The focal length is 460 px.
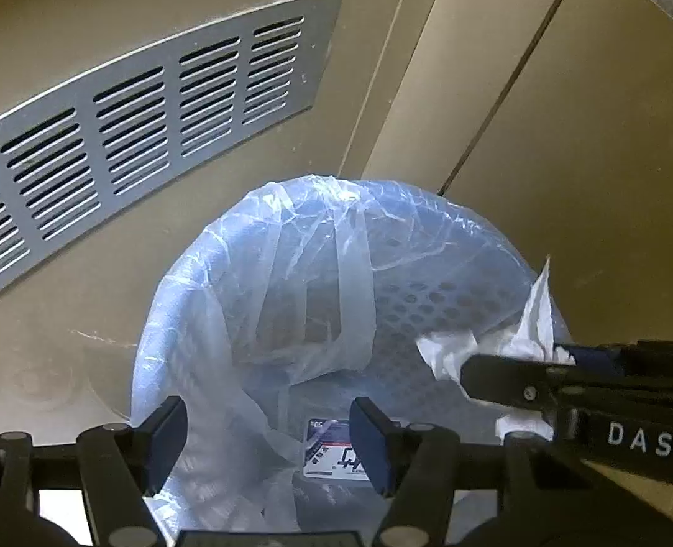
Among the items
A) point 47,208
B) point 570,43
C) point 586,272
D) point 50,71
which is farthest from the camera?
point 586,272

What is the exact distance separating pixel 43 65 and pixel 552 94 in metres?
0.270

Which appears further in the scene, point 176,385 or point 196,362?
point 196,362

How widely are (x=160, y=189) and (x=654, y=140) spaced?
0.911ft

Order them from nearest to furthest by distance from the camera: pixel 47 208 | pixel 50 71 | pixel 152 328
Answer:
pixel 50 71 < pixel 47 208 < pixel 152 328

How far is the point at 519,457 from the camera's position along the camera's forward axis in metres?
0.084

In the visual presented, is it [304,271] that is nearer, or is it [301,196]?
[301,196]

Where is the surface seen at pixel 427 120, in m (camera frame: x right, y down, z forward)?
(0.072, -0.117, 0.338)

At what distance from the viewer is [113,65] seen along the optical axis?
0.135 meters

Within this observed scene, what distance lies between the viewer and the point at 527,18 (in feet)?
0.768

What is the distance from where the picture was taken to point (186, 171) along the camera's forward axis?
22.0 cm

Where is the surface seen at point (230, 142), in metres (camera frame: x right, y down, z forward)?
(-0.053, -0.068, 0.228)

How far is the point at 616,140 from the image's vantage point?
237mm

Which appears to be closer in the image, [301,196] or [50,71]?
[50,71]

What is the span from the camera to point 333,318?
33.2 centimetres

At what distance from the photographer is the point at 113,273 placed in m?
0.231

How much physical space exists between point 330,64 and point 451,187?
0.518ft

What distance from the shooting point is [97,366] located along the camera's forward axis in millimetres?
292

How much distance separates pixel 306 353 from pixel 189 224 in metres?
0.143

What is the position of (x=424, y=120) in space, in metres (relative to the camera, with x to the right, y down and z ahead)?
(0.070, -0.117, 0.340)

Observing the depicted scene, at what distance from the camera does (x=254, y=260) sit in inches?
10.03

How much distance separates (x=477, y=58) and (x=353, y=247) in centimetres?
15.3

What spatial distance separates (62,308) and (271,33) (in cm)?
17.5
